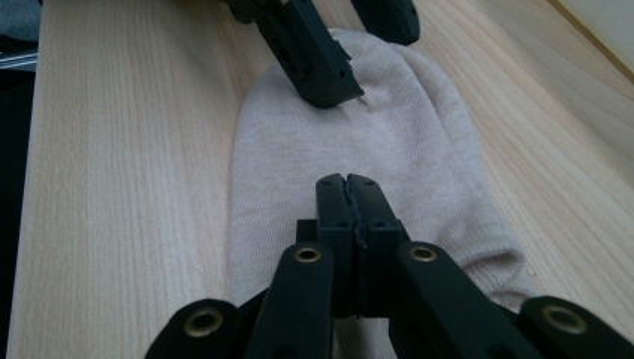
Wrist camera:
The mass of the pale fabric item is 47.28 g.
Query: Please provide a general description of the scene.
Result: A pale beige knitted fabric item lies on a light wooden table. The black jaws of a gripper extend from the bottom of the view, and further black mechanical fingers appear near the top of the fabric.
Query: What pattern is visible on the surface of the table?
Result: The table surface shows a light wood-grain pattern.
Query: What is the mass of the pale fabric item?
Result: The mass of the pale fabric item is 47.28 g.
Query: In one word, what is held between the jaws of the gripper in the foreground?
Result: Nothing.
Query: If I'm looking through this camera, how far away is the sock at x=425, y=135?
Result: Somewhere near 11.6 cm.
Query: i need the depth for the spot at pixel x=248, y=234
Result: Roughly 11.2 cm from the viewpoint.
